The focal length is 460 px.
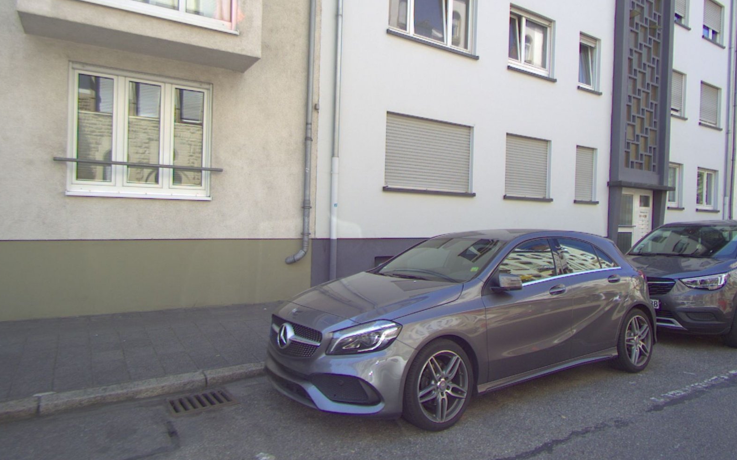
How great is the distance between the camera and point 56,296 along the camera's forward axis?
5.83 m

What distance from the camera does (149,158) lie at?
6.46m

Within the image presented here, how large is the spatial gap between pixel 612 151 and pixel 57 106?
12692 mm

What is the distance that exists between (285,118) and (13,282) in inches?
169

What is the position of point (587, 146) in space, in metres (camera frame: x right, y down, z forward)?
(5.81, -2.14, 12.44)

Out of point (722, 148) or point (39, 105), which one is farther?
point (722, 148)

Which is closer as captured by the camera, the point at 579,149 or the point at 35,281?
the point at 35,281

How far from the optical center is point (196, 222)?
6692mm

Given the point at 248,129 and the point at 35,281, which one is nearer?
the point at 35,281

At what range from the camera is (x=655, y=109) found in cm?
1411

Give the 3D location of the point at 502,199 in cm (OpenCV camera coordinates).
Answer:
(299, -65, 1047)

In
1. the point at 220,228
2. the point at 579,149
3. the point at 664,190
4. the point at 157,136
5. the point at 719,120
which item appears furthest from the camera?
the point at 719,120

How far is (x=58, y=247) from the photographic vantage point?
5789mm

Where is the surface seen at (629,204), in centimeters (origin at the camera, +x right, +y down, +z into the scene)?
(759, -72, 1375)

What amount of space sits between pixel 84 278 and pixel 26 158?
162 cm

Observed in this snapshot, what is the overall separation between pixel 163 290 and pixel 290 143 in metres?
2.92

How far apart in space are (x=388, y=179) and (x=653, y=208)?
32.5 ft

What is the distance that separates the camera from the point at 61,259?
583 cm

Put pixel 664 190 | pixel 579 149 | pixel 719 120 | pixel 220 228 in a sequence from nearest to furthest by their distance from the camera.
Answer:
1. pixel 220 228
2. pixel 579 149
3. pixel 664 190
4. pixel 719 120

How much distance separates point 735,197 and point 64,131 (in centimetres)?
2179

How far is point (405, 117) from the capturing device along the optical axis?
8867 millimetres

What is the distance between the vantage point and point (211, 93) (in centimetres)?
671

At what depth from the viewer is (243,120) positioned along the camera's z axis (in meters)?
6.97
